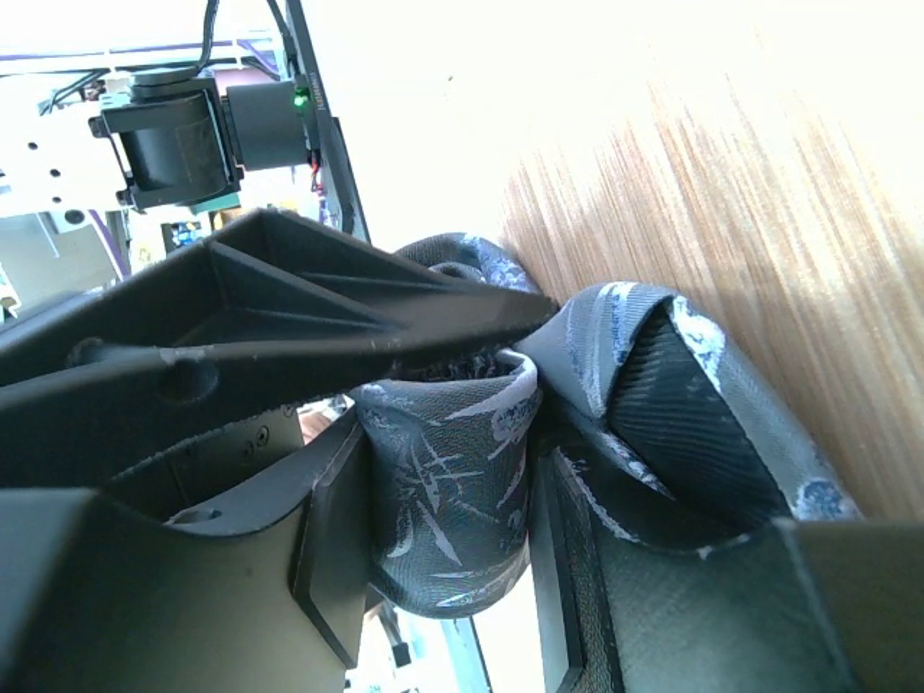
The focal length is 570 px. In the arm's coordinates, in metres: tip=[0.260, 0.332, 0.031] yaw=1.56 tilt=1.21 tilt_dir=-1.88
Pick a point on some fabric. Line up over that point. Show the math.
Fabric: pixel (659, 390)
Spot straight below the gripper: (453, 414)
Offset right in the picture ≈ 0.054 m
Offset up in the picture ≈ 0.044 m
Picture right, in the arm's axes = (cos(yaw), sin(yaw)) = (cos(1.56), sin(1.56)) = (0.011, 1.000)
Picture up, in the arm's axes = (-sin(yaw), cos(yaw)) = (-1.000, 0.011)
Move = offset right · picture right + offset up · picture up = 0.054 · (0.011, 1.000) + 0.044 · (-1.000, 0.011) = (-0.043, 0.054) m
Target = tip + move = (0.260, 0.332) + (-0.043, 0.054) = (0.217, 0.386) m
Distance to move = √((-0.043)² + 0.054²) = 0.069 m
Already lined up (within 0.02 m)? 0.069 ≥ 0.02, so no
